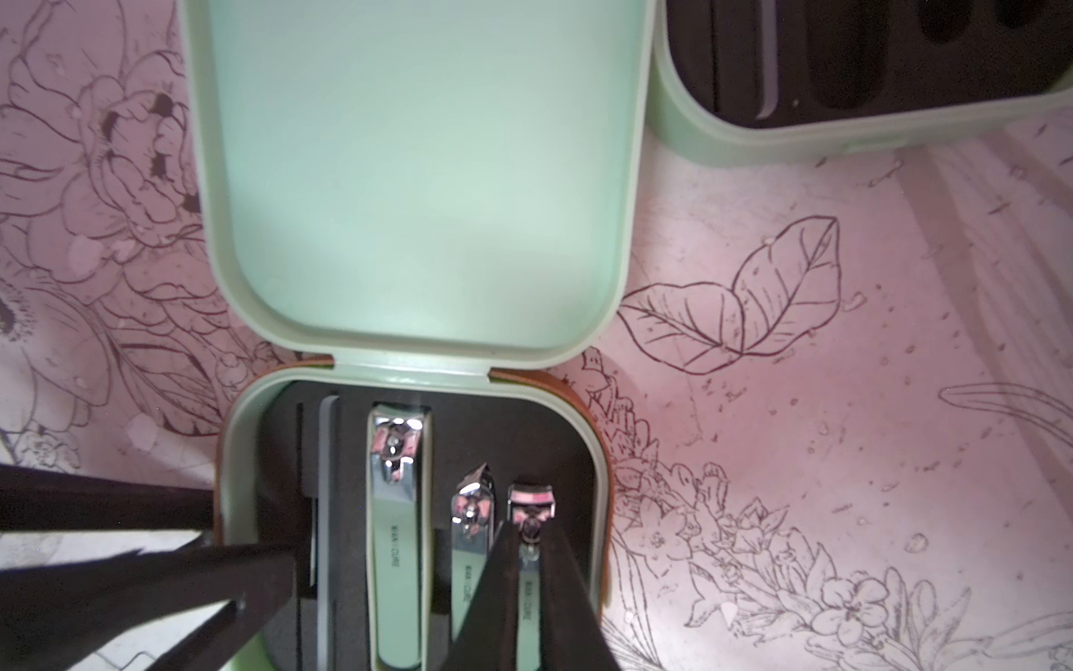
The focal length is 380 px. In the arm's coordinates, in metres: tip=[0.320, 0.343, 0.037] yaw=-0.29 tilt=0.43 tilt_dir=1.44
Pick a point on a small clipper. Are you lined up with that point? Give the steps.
Small clipper: at (529, 506)
Going straight down, the gripper lands at: (531, 531)
Gap right in the picture: about 0.000 m
Gap up in the picture: about 0.005 m
Picture right, in the arm's axes = (cos(yaw), sin(yaw)) = (cos(-0.29), sin(-0.29)) = (0.958, -0.286)
Picture up, in the arm's axes = (-sin(yaw), cos(yaw)) = (0.286, 0.958)
Move = gap right * picture right + gap up * picture up = 0.000 * (0.958, -0.286) + 0.005 * (0.286, 0.958) = (0.001, 0.005) m
New position = tip + move = (0.320, 0.343) + (0.001, 0.005) = (0.321, 0.348) m
Distance to move = sqrt(0.001^2 + 0.005^2) = 0.005 m
Lined up (within 0.02 m)? 0.005 < 0.02, so yes
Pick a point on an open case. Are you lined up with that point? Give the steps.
Open case: at (423, 174)
Going straight down, the gripper lands at: (531, 531)
Gap right in the picture: about -0.028 m
Gap up in the picture: about 0.086 m
Picture right, in the arm's axes = (cos(yaw), sin(yaw)) = (cos(-0.29), sin(-0.29)) = (0.958, -0.286)
Picture up, in the arm's axes = (-sin(yaw), cos(yaw)) = (0.286, 0.958)
Move = gap right * picture right + gap up * picture up = -0.028 * (0.958, -0.286) + 0.086 * (0.286, 0.958) = (-0.002, 0.090) m
New position = tip + move = (0.320, 0.343) + (-0.002, 0.090) = (0.318, 0.433) m
Distance to move = sqrt((-0.002)^2 + 0.090^2) = 0.090 m
Lined up (within 0.02 m)? 0.090 >= 0.02, so no
